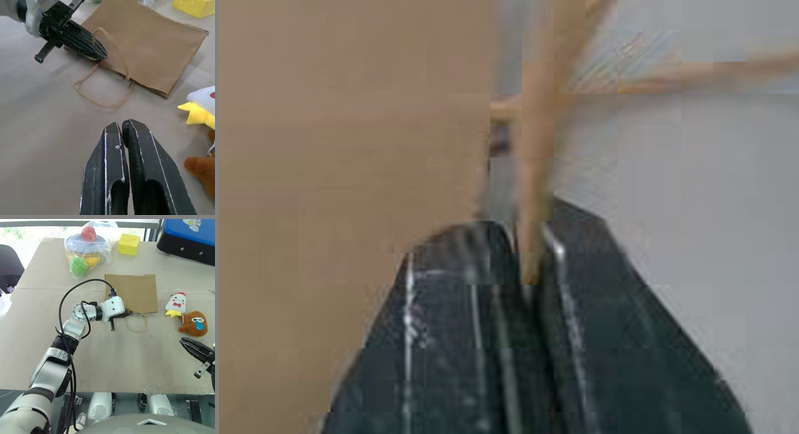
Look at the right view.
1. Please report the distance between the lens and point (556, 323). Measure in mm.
68 millimetres.
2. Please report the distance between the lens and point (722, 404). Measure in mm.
64 millimetres.
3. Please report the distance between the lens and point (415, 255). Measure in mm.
77 millimetres.
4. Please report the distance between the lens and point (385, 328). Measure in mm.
70 millimetres.
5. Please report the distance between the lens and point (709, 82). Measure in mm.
165 millimetres.
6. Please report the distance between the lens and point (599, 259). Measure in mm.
75 millimetres.
